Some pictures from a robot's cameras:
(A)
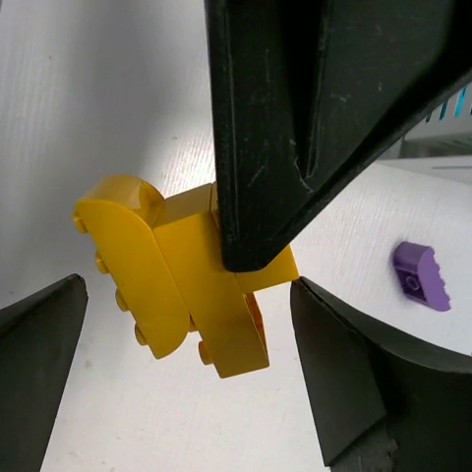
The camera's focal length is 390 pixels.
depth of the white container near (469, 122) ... 0.249 metres
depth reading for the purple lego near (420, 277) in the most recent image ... 0.326 metres
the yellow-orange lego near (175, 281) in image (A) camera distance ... 0.124 metres
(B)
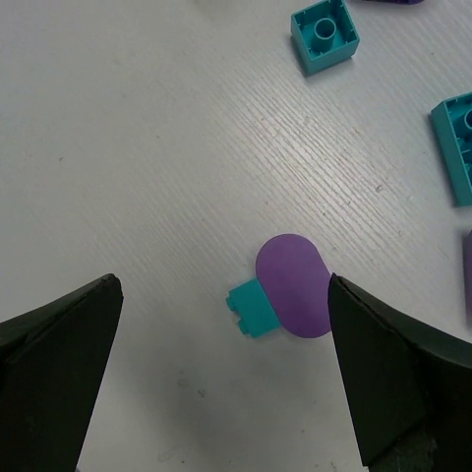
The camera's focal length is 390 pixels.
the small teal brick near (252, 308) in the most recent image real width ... 0.020 metres
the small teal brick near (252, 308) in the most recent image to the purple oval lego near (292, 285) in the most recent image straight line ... 0.027 metres
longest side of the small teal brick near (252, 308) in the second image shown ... 0.033 metres
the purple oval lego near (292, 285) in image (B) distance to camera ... 0.222 metres
